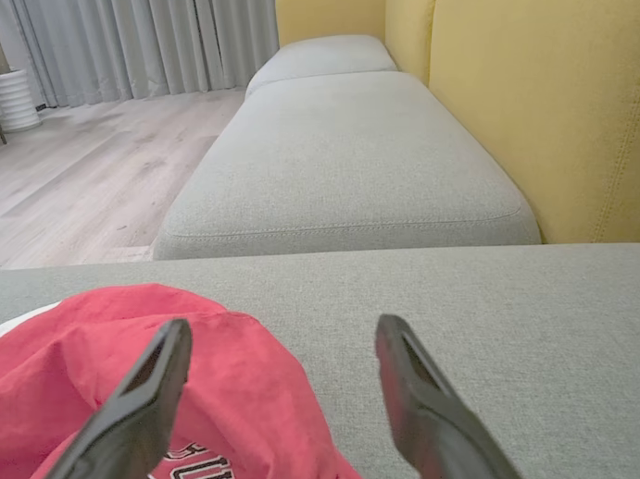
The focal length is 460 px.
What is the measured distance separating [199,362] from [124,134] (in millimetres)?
2795

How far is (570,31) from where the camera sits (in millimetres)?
642

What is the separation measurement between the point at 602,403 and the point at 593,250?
24.1 centimetres

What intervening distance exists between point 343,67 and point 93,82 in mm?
2761

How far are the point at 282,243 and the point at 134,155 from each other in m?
1.893

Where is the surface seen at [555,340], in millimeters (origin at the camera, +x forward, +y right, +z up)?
(338, 169, -74)

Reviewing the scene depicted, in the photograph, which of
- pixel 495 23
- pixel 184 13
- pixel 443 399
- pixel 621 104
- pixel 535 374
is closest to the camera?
pixel 443 399

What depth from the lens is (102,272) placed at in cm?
49.9

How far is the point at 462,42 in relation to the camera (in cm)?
116.9

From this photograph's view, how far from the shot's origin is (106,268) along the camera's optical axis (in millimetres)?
513

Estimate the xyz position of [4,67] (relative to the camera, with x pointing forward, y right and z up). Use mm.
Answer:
(3028, -2137, 1172)

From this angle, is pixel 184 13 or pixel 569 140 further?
pixel 184 13

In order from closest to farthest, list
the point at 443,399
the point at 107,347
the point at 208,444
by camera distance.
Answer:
the point at 443,399, the point at 208,444, the point at 107,347

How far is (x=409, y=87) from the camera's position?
4.268ft

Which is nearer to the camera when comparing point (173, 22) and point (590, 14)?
point (590, 14)

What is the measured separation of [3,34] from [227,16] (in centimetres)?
161.5

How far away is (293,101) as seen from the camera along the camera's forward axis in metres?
1.211

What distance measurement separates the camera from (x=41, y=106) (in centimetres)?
374.8

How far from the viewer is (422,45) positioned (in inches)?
64.86

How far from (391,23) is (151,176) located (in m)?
1.353

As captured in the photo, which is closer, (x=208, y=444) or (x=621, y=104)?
(x=208, y=444)

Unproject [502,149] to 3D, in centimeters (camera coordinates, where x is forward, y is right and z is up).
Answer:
(86.0, 31.8, 15.5)

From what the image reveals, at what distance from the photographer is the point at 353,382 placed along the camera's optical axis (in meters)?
0.304
